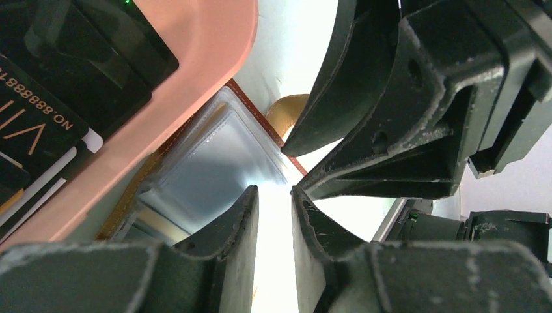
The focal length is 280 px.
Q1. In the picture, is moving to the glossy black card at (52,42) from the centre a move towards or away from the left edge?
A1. Towards

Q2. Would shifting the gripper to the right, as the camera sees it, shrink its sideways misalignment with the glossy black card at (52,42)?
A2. No

